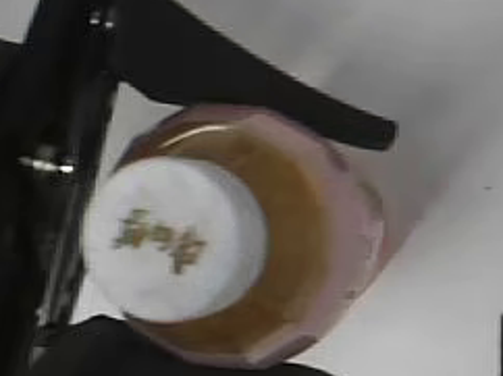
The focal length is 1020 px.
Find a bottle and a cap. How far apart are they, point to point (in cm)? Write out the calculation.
Bottle: at (235, 235), depth ≈ 17.5 cm
Cap: at (175, 235), depth ≈ 17.3 cm
Difference in the image plane ≈ 1.0 cm
Depth difference = 17.5 - 17.3 = 0.2 cm
Distance = √(difference in the image plane² + depth difference²) = √(1.0² + 0.2²) = 1.0 cm
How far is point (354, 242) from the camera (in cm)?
22.9
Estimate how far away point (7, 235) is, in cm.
22.5
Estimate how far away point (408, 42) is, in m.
0.393
